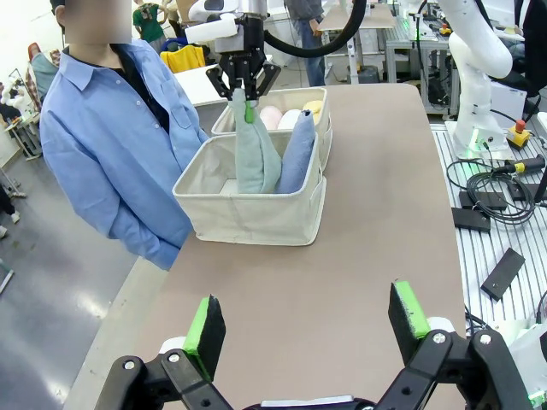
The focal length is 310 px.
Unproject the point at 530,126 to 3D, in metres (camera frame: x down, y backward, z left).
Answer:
(-0.665, -1.812, -2.087)

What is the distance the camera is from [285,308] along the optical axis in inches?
21.10

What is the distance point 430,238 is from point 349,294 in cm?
20.7

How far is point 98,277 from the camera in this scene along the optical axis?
1.97m

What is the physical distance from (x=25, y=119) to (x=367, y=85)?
4.76m

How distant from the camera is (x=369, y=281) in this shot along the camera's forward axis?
53.5 centimetres

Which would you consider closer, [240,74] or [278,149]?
[240,74]

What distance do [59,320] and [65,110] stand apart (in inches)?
74.14

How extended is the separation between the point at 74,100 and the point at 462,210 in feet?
3.35

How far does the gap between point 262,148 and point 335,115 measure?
519 mm

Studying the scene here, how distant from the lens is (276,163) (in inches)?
23.72

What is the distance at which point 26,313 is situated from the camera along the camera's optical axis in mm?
1828

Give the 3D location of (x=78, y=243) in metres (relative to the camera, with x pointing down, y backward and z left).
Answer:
(0.295, -2.306, 1.681)

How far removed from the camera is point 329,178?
756 mm

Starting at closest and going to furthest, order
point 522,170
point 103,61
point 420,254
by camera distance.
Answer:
point 420,254 → point 103,61 → point 522,170

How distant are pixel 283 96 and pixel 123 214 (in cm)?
56.4

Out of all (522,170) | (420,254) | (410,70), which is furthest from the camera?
(410,70)

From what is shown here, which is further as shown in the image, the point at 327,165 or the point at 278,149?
the point at 327,165

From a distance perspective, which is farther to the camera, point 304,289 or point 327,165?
point 327,165

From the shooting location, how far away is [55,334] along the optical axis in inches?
65.14

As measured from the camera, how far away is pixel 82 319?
1.71m

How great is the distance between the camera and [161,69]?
0.79 meters

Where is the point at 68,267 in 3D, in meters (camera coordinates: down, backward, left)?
(0.479, -2.109, 1.657)
